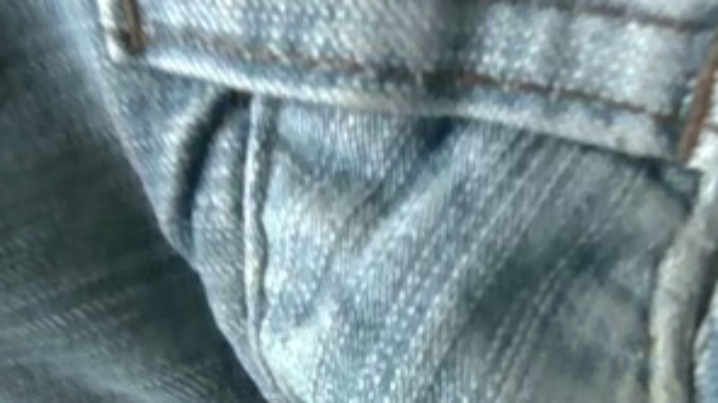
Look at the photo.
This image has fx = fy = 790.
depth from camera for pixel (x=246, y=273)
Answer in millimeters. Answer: 78 millimeters
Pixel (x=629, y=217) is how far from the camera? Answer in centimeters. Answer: 6.6 centimeters
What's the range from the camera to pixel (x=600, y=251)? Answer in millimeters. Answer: 66 millimeters
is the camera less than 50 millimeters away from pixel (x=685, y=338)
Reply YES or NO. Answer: NO
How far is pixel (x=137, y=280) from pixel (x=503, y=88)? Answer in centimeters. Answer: 5.5 centimeters
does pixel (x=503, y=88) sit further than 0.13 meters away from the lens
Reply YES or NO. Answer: NO
